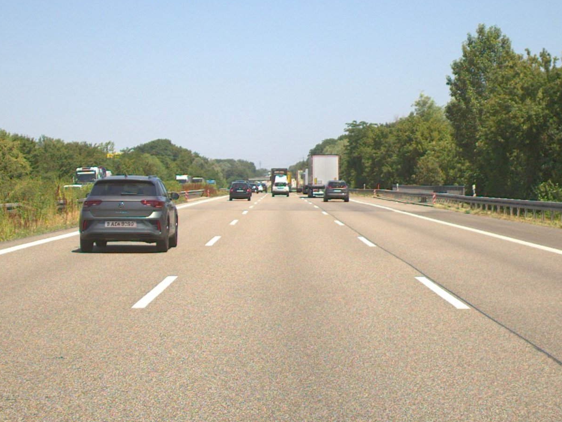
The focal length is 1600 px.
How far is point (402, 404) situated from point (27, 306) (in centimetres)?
864

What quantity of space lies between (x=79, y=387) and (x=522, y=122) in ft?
213

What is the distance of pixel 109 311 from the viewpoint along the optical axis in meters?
17.9

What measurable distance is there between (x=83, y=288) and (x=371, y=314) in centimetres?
547

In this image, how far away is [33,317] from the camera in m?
17.2

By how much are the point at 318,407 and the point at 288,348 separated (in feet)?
11.3

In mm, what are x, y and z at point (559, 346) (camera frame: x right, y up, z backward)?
(2515, -1211, -14434)

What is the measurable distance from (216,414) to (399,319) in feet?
23.5

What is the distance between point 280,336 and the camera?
50.4 feet

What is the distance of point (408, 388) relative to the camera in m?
11.5

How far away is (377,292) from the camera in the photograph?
2102 centimetres

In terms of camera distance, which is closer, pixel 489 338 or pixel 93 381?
pixel 93 381

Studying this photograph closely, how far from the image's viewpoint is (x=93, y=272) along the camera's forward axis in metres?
25.3

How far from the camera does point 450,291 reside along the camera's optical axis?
2136 centimetres

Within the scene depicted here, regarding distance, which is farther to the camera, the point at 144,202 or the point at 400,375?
the point at 144,202

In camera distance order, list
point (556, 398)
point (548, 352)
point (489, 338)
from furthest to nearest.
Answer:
1. point (489, 338)
2. point (548, 352)
3. point (556, 398)

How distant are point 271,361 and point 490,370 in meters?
1.82

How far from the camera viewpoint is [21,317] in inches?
673

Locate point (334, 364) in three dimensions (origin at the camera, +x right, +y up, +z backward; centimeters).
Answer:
(44, -123, -1296)

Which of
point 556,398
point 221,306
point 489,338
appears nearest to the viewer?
point 556,398

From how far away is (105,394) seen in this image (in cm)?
1117

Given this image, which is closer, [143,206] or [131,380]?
[131,380]

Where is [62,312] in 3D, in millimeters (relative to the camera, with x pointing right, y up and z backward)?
(-2420, -1117, -17832)
